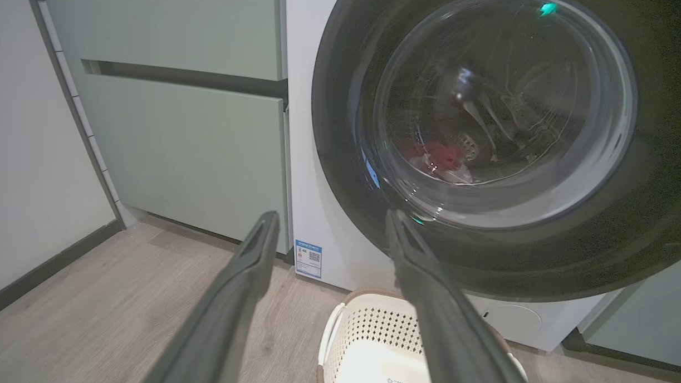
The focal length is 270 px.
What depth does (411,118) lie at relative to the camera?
1.449ft

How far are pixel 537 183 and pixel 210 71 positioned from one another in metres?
0.58

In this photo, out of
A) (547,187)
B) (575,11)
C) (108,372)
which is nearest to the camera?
(575,11)

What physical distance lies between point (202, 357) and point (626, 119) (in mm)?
468

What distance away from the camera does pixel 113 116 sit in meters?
0.66

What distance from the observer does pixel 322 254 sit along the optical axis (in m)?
0.65

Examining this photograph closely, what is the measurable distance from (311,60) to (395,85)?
13.4cm

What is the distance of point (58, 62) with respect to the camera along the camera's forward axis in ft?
2.00

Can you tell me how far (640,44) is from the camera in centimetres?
26.8

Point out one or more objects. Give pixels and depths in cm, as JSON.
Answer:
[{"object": "washing machine door", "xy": [503, 110], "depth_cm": 38.6}, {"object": "clothes", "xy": [440, 157], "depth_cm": 46.2}]

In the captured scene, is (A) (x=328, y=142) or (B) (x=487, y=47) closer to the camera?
(B) (x=487, y=47)

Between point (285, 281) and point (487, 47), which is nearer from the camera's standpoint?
point (487, 47)

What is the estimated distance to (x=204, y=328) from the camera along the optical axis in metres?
0.07

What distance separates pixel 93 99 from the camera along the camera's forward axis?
2.149 ft

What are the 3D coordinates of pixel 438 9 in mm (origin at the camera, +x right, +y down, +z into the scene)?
(127, -236, 343)

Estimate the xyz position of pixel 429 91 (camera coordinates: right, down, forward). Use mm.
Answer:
(135, -152, 411)

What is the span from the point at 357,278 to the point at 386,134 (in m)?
0.35

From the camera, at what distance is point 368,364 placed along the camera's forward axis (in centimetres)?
55.3
